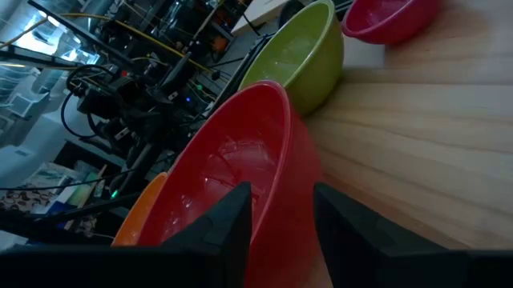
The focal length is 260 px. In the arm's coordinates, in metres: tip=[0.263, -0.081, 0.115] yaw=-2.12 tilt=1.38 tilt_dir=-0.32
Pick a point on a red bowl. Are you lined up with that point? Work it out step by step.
Red bowl: pixel (252, 146)
Spot straight below the gripper: (424, 277)
Offset right in the picture ~ -0.098 m
Offset up in the picture ~ 0.172 m
Picture right, in the arm's axes = (cos(yaw), sin(yaw)) = (cos(-2.12), sin(-2.12)) = (-0.522, -0.853)
Picture up, in the arm's axes = (-sin(yaw), cos(yaw)) = (0.853, -0.522)
Move = offset right * picture right + offset up * picture up = -0.098 * (-0.522, -0.853) + 0.172 * (0.853, -0.522) = (0.198, -0.006) m
Target = tip + move = (0.263, -0.081) + (0.198, -0.006) = (0.461, -0.087) m
Distance to move = sqrt(0.198**2 + (-0.006)**2) = 0.198 m
Lined up (within 0.02 m)? 0.198 >= 0.02, so no
